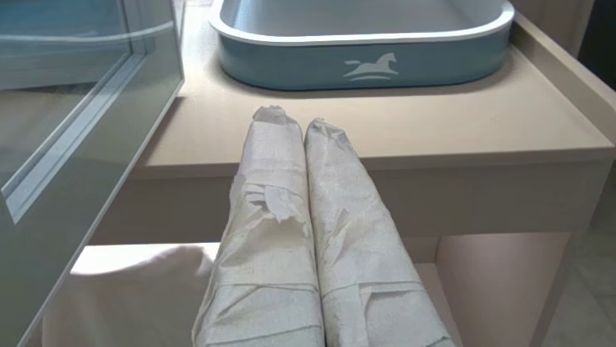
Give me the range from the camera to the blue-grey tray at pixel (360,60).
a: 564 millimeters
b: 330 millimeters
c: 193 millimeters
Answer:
a
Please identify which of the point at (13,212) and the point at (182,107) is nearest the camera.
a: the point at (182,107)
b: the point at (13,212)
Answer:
b
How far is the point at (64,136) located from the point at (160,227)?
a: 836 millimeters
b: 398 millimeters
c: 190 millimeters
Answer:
c
